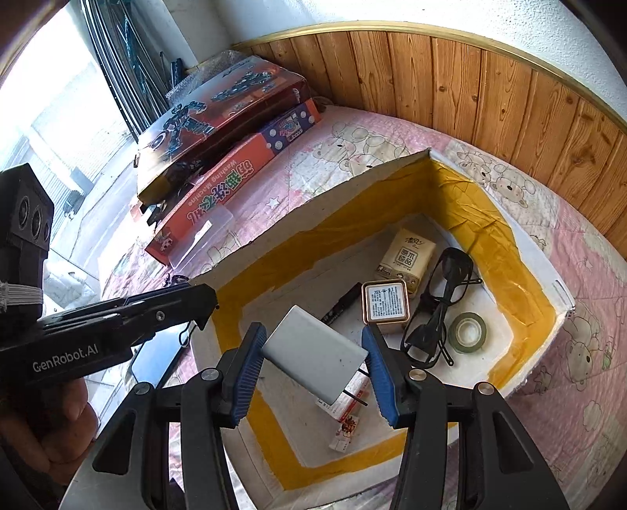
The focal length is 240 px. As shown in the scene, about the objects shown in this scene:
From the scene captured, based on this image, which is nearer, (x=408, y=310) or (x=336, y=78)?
(x=408, y=310)

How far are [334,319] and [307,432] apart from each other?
0.141 m

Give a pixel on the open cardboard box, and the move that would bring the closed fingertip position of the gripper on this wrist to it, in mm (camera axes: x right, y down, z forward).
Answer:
(462, 188), offset (153, -116, 77)

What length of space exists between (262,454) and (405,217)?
0.325m

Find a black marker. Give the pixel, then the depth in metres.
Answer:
(341, 308), 0.278 metres

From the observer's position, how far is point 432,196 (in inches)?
10.48

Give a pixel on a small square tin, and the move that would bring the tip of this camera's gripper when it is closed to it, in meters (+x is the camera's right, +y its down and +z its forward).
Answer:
[386,304], offset (0.070, 0.002, 0.099)

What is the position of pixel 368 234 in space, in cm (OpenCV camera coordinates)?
(7.0, -4.1, 30.0)

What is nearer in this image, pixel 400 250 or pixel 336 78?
pixel 400 250

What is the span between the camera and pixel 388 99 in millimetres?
422

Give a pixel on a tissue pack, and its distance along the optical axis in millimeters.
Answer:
(407, 255), 270 millimeters

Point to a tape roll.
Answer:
[468, 332]

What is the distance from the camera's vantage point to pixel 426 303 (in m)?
0.256

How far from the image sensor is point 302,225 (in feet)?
0.790

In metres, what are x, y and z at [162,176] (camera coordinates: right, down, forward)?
(-0.318, -0.187, 0.408)

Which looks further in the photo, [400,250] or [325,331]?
[400,250]

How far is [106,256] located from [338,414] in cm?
72.2

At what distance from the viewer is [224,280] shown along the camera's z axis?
242 millimetres

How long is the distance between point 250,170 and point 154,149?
11.66 inches

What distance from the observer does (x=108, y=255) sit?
50.8cm

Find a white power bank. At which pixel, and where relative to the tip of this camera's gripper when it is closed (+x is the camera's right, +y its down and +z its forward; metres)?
(315, 355), offset (0.000, 0.003, -0.029)

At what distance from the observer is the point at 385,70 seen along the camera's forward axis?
1.179 feet

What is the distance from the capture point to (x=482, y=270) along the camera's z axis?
0.237 m
